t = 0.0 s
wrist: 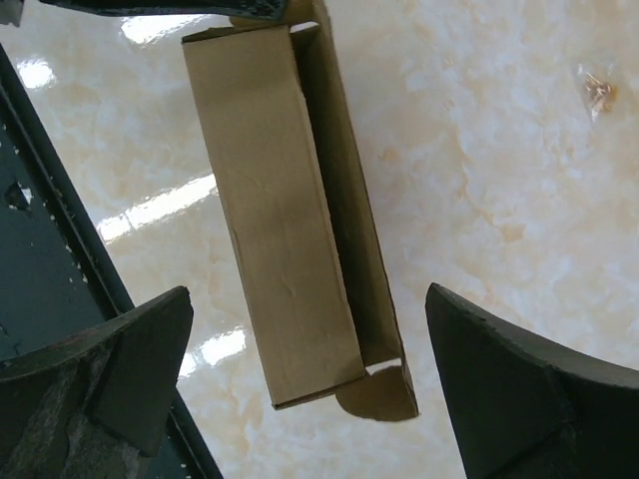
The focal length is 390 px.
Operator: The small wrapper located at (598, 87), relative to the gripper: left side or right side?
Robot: Right.
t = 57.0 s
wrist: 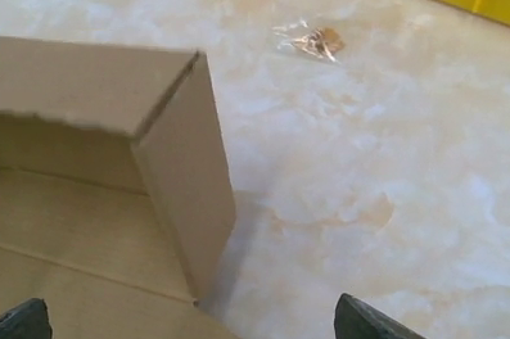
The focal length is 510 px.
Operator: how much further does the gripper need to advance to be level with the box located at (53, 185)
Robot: 13.4 cm.
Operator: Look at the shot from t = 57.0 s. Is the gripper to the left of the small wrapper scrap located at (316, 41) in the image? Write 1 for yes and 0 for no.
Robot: 1
